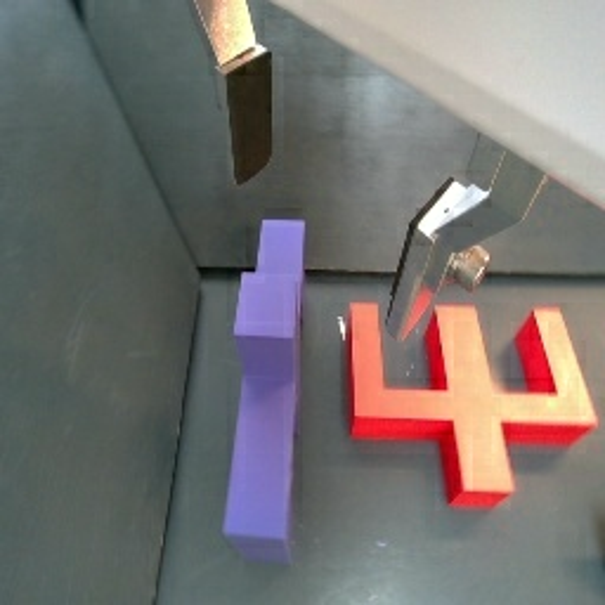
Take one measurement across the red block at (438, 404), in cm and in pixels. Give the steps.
Real size ≈ 15.7 cm
Opposite edges: (351, 402), (592, 408)
Apparent size = sqrt((592 - 351)^2 + (408 - 402)^2) = 241 px
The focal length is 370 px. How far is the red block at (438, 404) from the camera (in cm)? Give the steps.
Depth = focal length * real size / apparent size = 370 * 15.7 / 241 = 24.1 cm
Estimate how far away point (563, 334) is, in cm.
26.3
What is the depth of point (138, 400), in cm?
24.2
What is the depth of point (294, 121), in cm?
30.2
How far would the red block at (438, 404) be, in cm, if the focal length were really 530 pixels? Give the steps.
Depth = focal length * real size / apparent size = 530 * 15.7 / 241 = 34.5 cm
